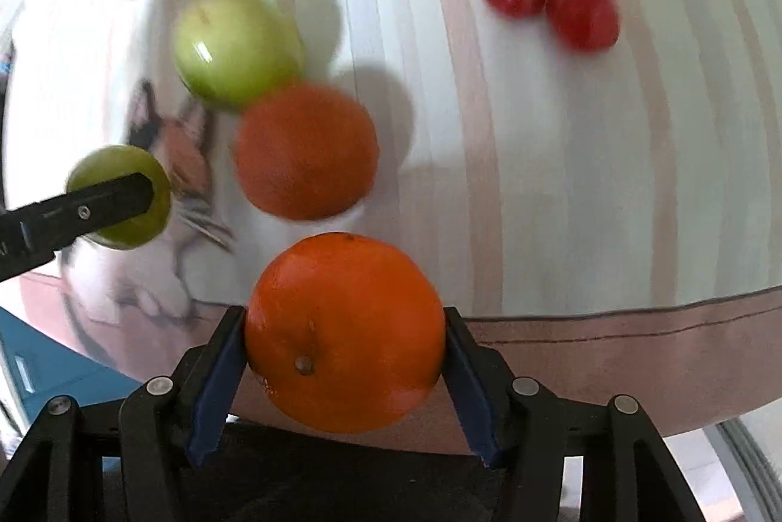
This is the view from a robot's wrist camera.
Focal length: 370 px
Prompt: teleop here, will the dull orange fruit fit between the pads at 10 centimetres open?
Response: yes

Prompt: distance between the dull orange fruit at (305, 151) and the green apple at (237, 48)? Use cm. Digits only.
Response: 5.3

Prompt: Need depth of the dull orange fruit from the camera. Use cm. Digits only.
Response: 12.6

